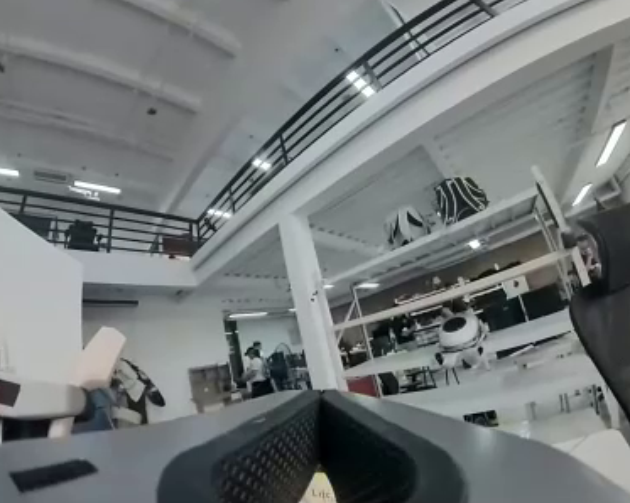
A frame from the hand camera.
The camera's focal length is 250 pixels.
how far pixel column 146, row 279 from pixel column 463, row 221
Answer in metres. approx. 4.26 m
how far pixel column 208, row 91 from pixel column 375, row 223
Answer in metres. approx. 4.47 m
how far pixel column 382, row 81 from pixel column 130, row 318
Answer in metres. approx. 5.43 m
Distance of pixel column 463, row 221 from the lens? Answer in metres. approx. 1.53 m
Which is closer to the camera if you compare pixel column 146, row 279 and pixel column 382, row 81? pixel column 382, row 81
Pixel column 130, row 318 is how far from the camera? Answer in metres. approx. 4.15 m
